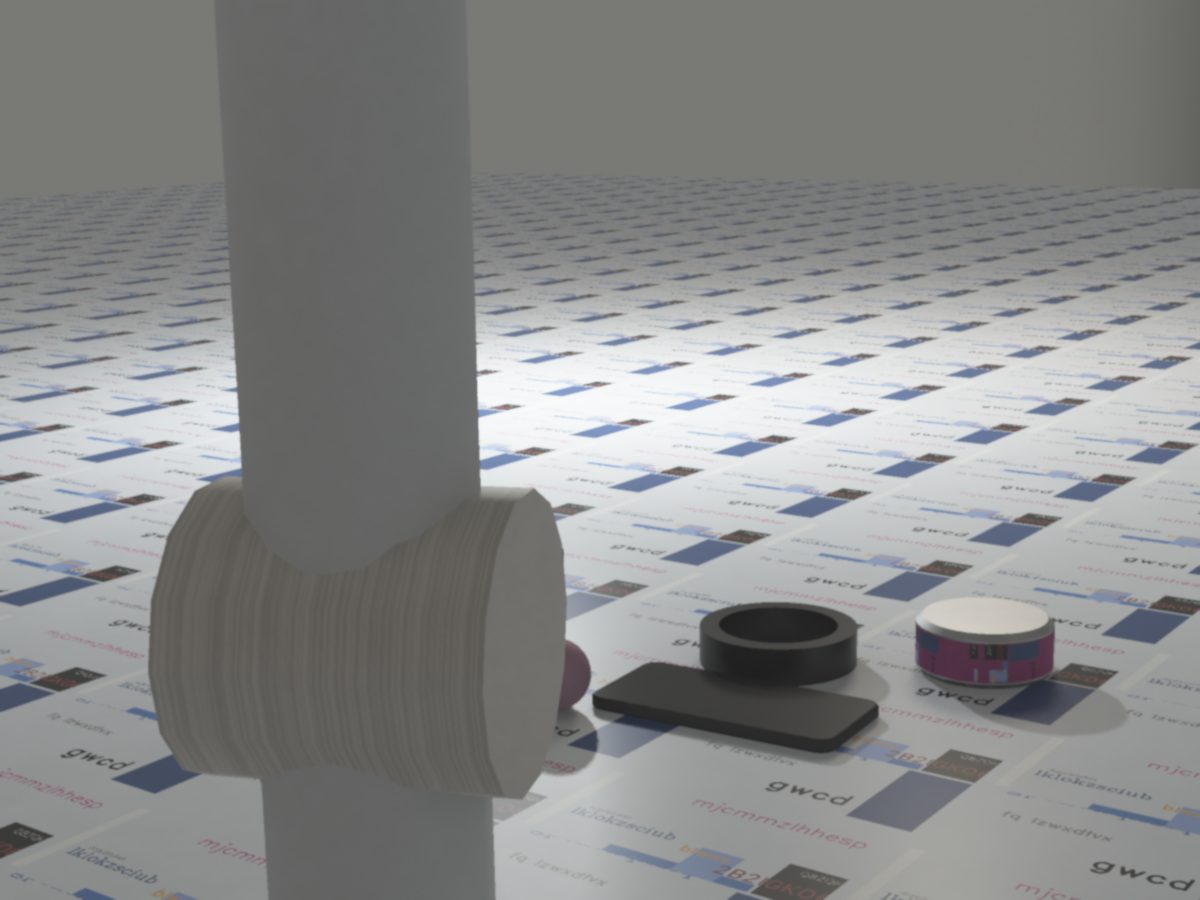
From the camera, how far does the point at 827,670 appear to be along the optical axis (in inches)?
43.44

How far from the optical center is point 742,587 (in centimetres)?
131.0

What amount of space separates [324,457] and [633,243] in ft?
11.157

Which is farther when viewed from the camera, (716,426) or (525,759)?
(716,426)

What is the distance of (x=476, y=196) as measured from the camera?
557.9 cm

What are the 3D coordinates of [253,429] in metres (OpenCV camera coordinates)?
(-0.117, -0.007, 0.605)

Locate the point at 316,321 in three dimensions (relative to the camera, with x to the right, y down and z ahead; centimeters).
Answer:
(-9.2, -4.2, 58.3)

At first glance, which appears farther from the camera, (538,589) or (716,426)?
(716,426)

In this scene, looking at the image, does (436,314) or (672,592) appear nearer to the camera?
(436,314)

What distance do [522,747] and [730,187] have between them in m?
5.271

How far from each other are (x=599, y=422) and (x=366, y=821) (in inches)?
52.45

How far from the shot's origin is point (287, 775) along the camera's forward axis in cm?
62.3

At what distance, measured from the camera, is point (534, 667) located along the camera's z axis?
642 millimetres

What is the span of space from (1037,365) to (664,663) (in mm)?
1269

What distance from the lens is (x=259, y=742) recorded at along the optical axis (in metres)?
0.610

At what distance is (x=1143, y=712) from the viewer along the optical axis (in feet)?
3.424

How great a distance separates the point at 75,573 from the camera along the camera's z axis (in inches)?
54.29
